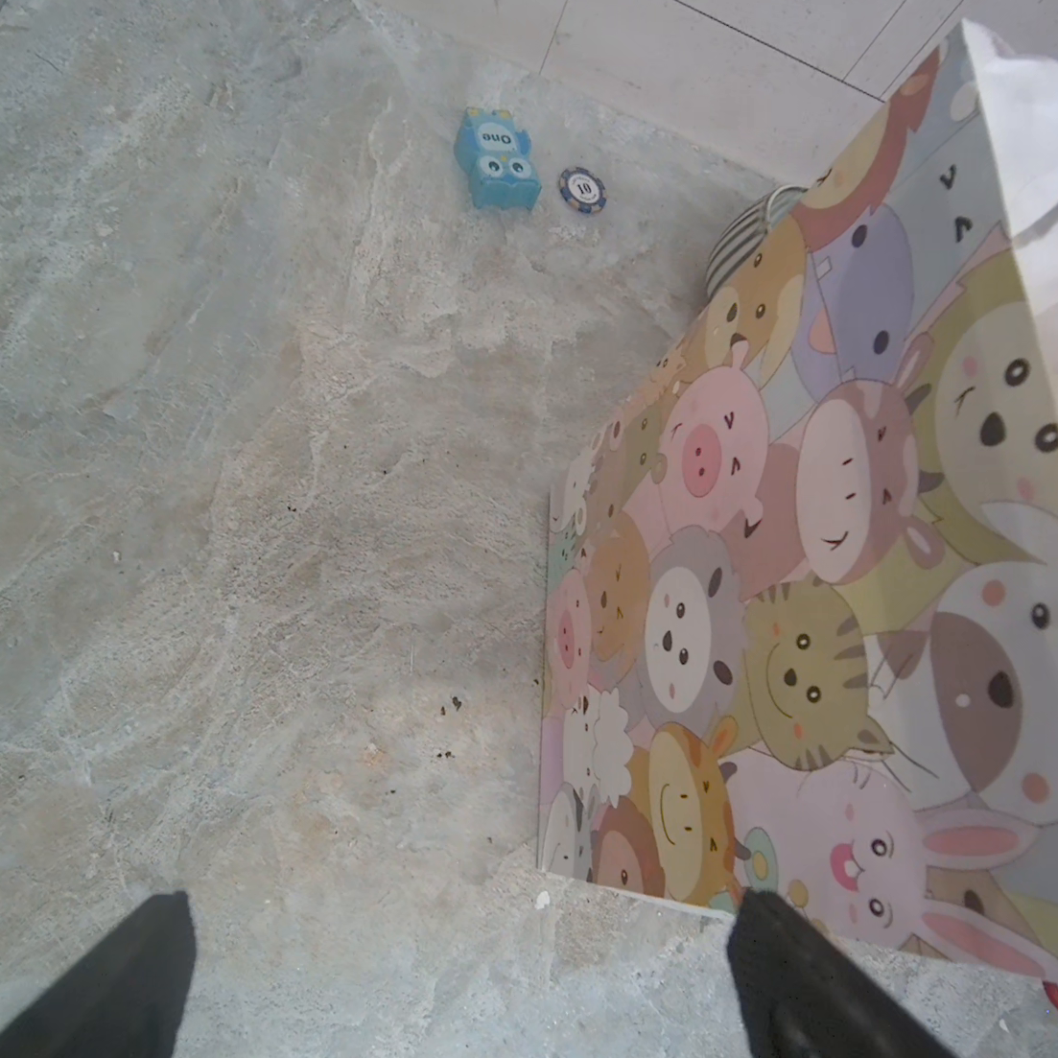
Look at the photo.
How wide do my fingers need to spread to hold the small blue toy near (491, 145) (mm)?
Close to 52 millimetres.
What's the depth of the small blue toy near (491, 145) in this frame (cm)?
Close to 45.2 centimetres.
